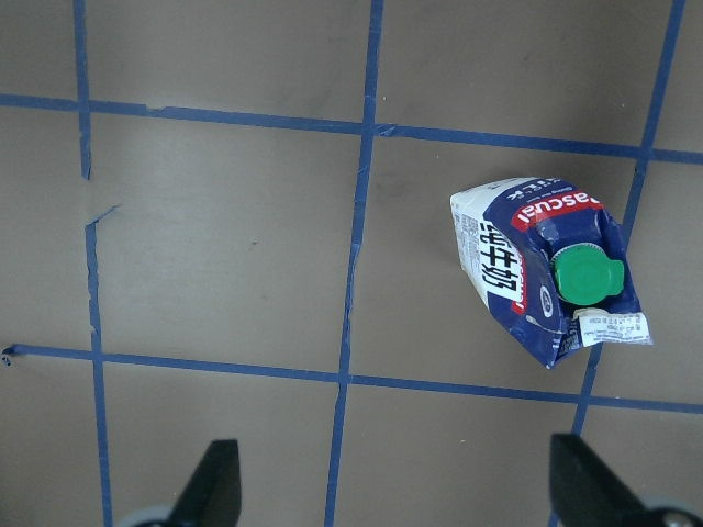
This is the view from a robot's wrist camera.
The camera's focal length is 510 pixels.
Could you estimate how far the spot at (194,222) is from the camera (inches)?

18.2in

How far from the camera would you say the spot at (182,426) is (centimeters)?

52.1cm

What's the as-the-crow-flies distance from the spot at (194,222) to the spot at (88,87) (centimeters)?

14.2cm

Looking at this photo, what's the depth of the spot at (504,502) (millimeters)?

534mm

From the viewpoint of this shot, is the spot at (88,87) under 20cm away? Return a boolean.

False

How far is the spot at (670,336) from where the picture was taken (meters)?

0.477m

